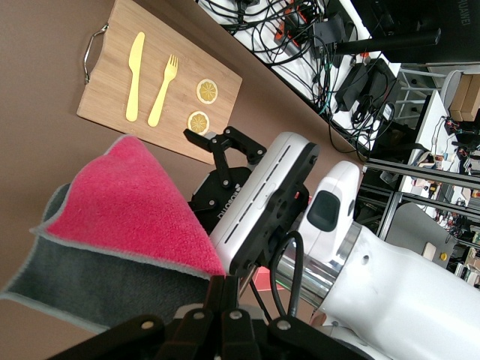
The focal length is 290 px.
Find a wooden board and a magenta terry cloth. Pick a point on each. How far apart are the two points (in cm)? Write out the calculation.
Wooden board: pixel (106, 94), depth ≈ 56.2 cm
Magenta terry cloth: pixel (124, 209), depth ≈ 20.9 cm
Gap across the image ≈ 26.4 cm
Depth gap = 56.2 - 20.9 = 35.3 cm
Straight-line distance = √(gap across the image² + depth gap²) = √(26.4² + 35.3²) = 44.1 cm
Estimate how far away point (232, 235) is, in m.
0.208
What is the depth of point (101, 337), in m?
0.102
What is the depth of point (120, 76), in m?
0.571
